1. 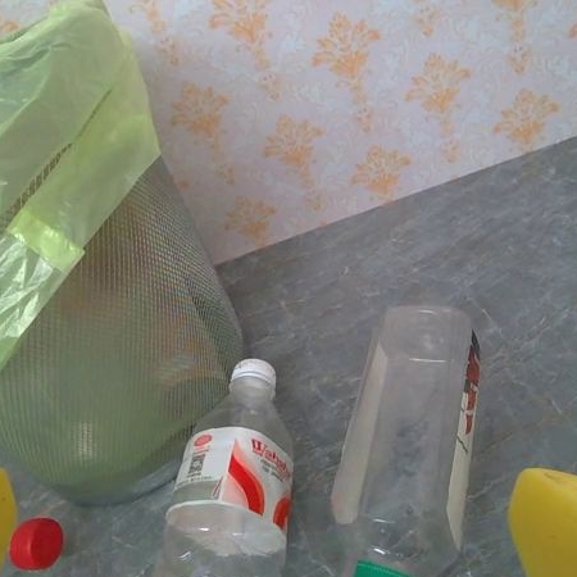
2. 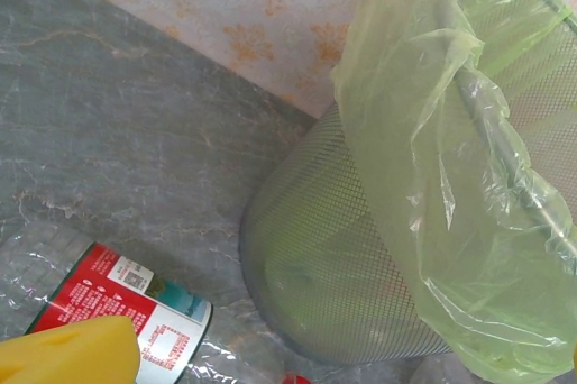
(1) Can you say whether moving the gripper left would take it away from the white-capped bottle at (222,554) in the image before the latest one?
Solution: No.
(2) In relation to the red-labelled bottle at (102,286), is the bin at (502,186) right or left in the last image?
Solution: Right.
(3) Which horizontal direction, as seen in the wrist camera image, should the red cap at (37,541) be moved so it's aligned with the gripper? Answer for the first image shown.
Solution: Right.
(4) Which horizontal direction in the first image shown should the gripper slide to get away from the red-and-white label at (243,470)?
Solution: Right.
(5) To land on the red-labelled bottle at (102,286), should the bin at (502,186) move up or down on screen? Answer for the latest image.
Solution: Down.
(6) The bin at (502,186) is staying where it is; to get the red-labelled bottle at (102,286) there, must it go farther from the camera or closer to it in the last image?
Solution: Closer.
